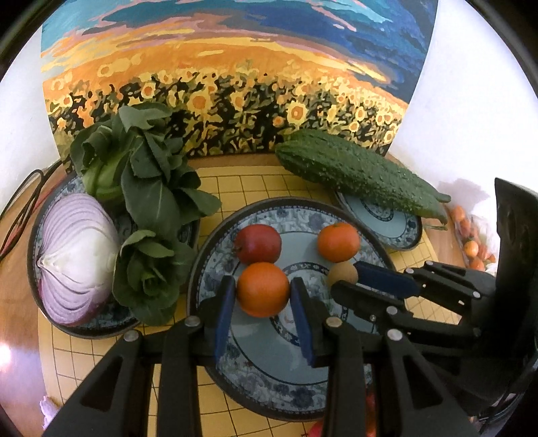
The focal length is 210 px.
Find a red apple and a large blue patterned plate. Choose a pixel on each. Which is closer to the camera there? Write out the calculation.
Red apple: at (258, 243), depth ~ 13.2 cm
Large blue patterned plate: at (396, 229), depth ~ 21.0 cm
Compare the depths: 13.2 < 21.0
Answer: red apple
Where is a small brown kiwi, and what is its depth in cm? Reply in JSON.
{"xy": [344, 270], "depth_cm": 14.2}
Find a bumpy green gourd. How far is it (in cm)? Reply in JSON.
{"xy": [320, 157], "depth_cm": 16.5}
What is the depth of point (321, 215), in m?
0.181
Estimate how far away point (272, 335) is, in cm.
12.7
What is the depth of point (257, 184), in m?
0.205
